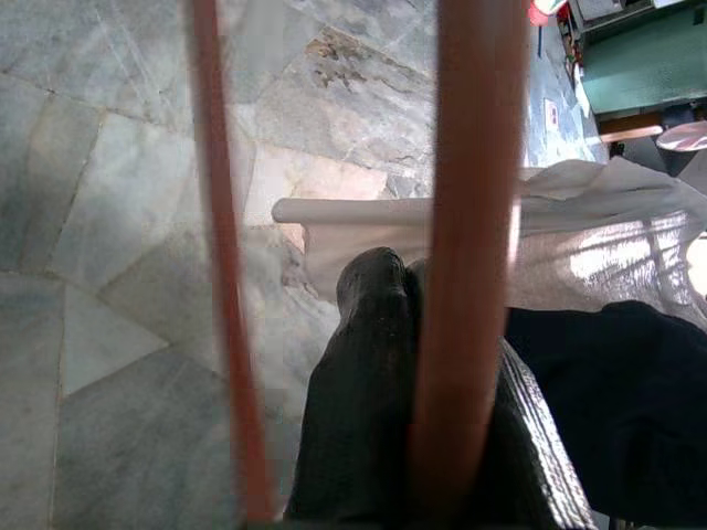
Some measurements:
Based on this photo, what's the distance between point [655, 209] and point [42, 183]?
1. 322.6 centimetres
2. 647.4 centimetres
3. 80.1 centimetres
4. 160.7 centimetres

3. 80.1 centimetres

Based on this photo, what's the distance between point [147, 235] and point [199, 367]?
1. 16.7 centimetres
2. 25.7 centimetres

2. 25.7 centimetres

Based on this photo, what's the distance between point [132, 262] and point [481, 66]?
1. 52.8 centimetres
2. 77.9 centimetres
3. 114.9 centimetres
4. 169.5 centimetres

2. 77.9 centimetres

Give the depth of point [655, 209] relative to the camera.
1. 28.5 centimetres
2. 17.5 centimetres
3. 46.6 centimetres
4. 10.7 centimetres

3. 46.6 centimetres

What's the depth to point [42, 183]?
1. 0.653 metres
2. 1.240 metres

1. 0.653 metres

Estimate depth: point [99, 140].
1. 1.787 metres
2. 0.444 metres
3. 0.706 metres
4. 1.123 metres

3. 0.706 metres

